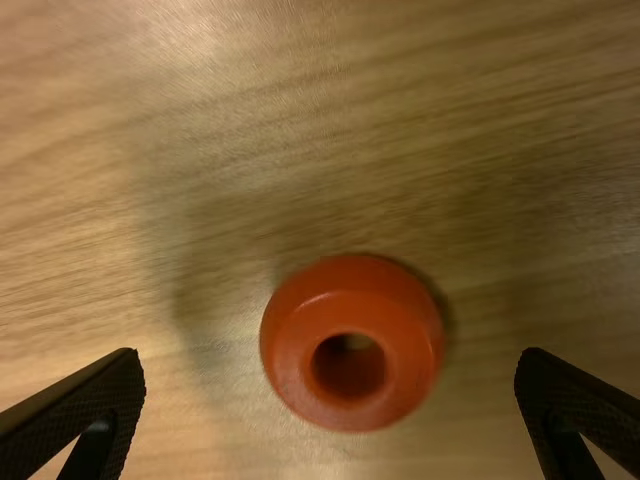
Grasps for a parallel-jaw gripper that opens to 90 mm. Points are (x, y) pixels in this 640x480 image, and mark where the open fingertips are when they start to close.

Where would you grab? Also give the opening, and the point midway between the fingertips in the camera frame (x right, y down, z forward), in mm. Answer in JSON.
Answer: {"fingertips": [[225, 326], [481, 328]], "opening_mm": 65, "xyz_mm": [7, 23, 99]}

